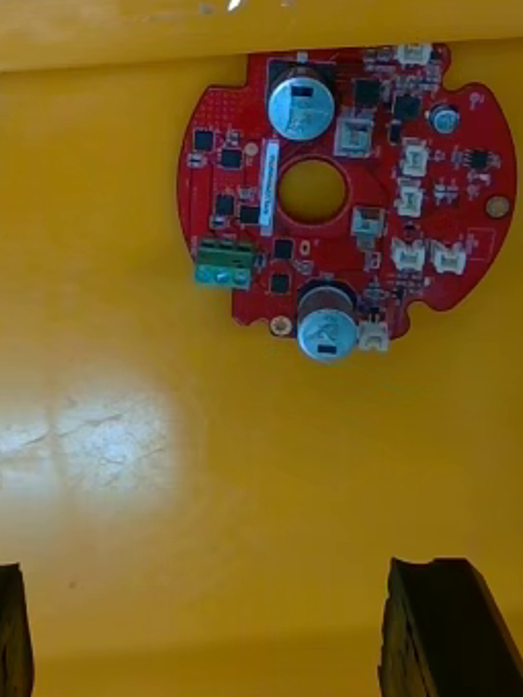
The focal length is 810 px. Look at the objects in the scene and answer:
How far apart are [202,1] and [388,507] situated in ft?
0.66

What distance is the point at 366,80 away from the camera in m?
0.20

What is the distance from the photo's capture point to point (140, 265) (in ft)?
0.76

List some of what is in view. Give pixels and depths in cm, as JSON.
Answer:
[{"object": "round red circuit board", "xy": [343, 201], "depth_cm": 22.5}]

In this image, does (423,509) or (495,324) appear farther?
(423,509)

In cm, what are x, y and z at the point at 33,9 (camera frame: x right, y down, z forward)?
(-4.0, -6.0, 13.4)

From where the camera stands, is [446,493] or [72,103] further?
[446,493]

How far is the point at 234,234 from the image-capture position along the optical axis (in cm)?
22.8

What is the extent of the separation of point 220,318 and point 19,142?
0.257ft

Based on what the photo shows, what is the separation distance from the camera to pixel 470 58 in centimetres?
21.1

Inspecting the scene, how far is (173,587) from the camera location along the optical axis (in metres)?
0.30

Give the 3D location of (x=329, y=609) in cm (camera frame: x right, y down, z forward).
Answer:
(2.4, 9.2, 31.2)

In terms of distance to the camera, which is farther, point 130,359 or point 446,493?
point 446,493

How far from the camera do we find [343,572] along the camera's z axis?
303 mm

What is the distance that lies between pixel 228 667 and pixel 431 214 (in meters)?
0.19

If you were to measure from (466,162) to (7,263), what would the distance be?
0.13m

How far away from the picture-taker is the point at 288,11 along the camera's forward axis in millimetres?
138

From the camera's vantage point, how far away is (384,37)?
0.473 ft
